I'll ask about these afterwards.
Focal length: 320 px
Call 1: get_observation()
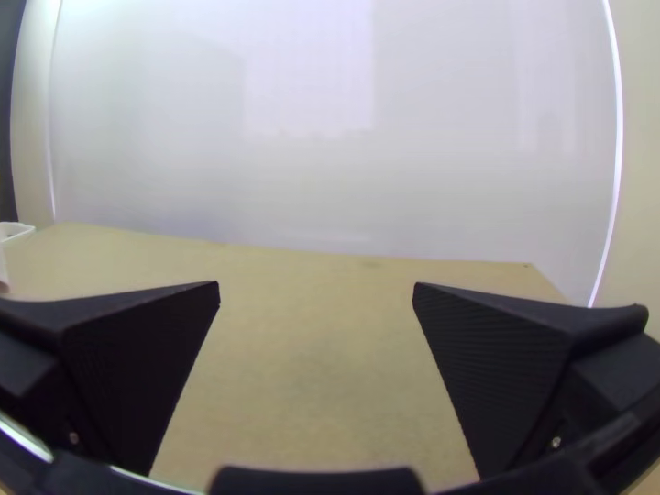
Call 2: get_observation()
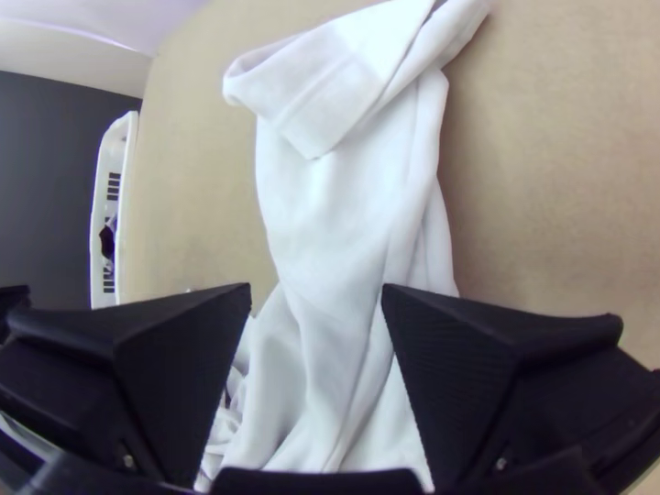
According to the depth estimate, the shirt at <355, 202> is 126 mm from the camera.
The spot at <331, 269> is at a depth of 128 mm.
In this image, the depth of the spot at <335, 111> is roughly 121 mm.
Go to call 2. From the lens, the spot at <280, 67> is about 119 mm away.
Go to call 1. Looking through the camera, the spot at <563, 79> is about 478 mm away.
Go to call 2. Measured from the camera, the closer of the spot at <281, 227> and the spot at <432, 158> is the spot at <432, 158>.
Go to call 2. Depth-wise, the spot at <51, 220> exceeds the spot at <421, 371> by 812 mm.
